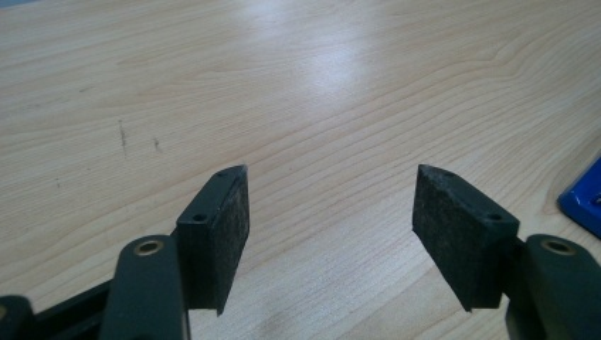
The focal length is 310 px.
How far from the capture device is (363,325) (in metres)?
0.143

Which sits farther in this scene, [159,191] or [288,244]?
[159,191]

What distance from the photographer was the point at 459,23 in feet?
1.024

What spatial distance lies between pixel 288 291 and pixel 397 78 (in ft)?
0.634

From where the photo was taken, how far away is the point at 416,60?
273mm

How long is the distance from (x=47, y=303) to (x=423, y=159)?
0.739 feet

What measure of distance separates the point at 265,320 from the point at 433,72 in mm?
233

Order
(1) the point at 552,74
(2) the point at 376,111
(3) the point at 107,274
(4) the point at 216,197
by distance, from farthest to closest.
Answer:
(1) the point at 552,74, (2) the point at 376,111, (3) the point at 107,274, (4) the point at 216,197

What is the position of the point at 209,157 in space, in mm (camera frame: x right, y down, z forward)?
(-62, -8, 207)

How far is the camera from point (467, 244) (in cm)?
7.5

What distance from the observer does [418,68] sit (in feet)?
0.871

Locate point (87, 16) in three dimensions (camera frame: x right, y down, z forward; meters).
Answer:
(-0.233, -0.168, 0.333)

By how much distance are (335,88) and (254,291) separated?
0.168 meters

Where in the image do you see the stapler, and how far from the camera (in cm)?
(584, 199), 16.9 cm

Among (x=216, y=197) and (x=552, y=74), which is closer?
(x=216, y=197)

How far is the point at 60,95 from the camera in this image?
0.250 meters

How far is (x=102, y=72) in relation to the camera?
0.269 m

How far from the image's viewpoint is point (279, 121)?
228 millimetres
